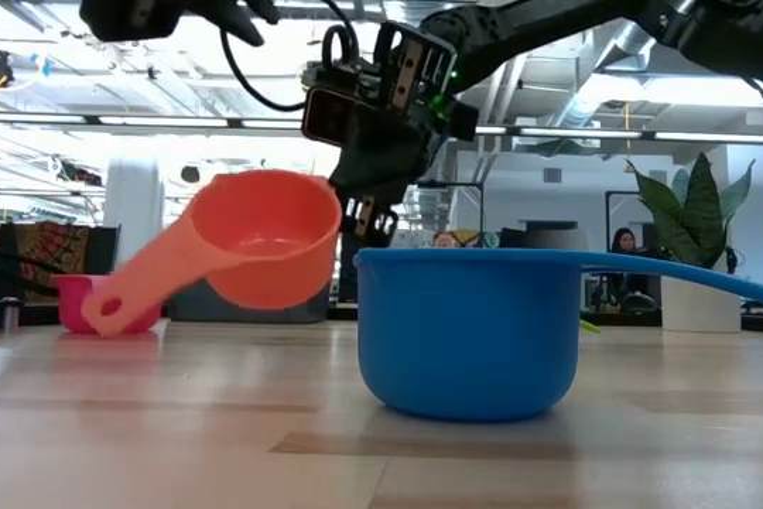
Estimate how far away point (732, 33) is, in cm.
39.1
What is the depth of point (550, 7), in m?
0.425
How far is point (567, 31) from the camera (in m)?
0.446
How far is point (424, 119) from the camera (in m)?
0.349
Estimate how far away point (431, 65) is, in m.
0.335
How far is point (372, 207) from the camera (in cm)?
39.9
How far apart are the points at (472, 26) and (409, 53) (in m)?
0.119
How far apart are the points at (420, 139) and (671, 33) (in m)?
0.308
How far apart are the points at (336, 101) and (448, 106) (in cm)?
10.9
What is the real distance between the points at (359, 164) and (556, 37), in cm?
26.7
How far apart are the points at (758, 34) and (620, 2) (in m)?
0.117
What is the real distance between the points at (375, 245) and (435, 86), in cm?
14.4
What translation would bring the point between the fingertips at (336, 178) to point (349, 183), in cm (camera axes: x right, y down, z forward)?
0.7, 0.2, 0.4
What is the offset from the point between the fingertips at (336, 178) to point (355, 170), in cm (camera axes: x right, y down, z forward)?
1.1, -0.6, 0.3
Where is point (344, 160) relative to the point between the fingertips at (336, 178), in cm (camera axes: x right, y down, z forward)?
0.3, -1.3, 0.6
